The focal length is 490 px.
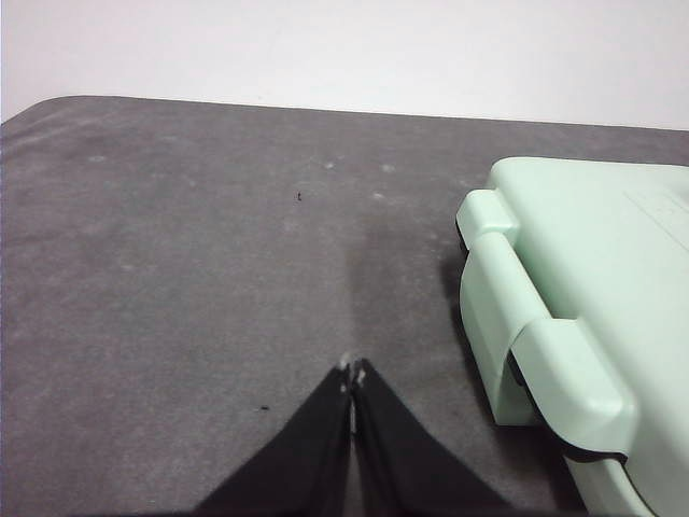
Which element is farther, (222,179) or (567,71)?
(567,71)

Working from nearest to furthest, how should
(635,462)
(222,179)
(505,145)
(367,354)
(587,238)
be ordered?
(635,462) < (587,238) < (367,354) < (222,179) < (505,145)

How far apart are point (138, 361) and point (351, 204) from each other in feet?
0.784

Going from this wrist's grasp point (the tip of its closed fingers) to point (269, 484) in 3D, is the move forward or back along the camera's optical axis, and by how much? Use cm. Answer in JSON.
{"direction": "back", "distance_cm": 5.2}

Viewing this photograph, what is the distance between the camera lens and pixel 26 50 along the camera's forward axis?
2.050ft

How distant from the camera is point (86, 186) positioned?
0.444 metres

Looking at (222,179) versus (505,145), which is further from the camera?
(505,145)

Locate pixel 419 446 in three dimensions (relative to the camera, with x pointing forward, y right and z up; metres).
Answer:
(0.080, 0.011, -0.031)

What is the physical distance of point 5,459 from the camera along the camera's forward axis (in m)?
0.223

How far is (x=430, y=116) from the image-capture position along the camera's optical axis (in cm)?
69.7

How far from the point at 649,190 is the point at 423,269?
15.5 cm

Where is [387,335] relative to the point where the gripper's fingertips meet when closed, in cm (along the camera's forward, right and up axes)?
(18.6, 2.1, -1.9)

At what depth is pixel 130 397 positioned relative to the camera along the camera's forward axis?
0.840 ft

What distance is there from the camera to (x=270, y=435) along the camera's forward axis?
0.244m

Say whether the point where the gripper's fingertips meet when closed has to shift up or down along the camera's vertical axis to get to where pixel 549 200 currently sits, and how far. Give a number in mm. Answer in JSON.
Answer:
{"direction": "up", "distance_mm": 63}

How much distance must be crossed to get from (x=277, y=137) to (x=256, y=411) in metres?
0.402

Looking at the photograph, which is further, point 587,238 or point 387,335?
point 387,335

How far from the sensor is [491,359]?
0.247m

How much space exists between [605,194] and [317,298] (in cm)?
19.2

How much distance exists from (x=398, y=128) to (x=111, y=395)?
0.495 m

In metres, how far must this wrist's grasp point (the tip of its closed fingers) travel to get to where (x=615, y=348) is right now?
0.117

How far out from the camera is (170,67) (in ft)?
2.117

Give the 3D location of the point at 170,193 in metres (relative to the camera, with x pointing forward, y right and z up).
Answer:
(0.445, -0.165, 0.060)

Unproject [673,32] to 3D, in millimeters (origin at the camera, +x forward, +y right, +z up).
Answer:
(644, 423, 299)

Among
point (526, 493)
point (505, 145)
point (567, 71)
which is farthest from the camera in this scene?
point (567, 71)

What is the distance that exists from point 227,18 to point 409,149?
0.284m

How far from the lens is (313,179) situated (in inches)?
19.36
